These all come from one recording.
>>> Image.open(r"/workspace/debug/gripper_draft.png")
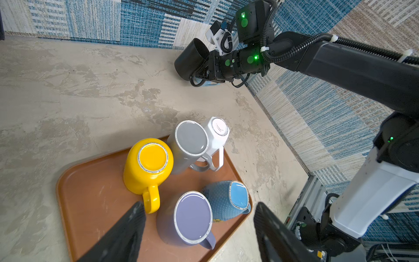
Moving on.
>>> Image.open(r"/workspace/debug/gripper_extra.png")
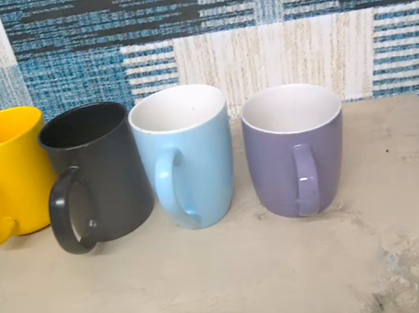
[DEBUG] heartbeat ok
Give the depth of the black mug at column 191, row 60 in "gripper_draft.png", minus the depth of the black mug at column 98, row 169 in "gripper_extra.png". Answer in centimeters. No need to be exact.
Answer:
12cm
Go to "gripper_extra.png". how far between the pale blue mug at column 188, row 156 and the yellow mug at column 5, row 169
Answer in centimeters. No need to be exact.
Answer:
approx. 17cm
